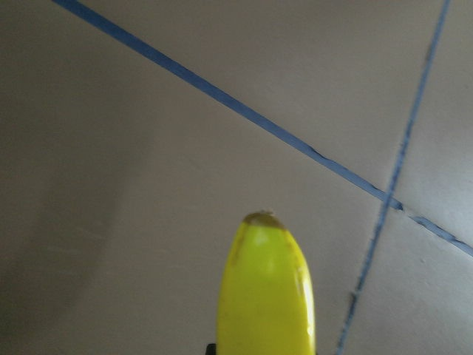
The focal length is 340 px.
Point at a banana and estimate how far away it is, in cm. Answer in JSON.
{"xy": [264, 314], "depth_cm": 13.3}
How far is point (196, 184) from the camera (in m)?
0.296
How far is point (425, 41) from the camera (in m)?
0.421
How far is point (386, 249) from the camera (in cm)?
39.5
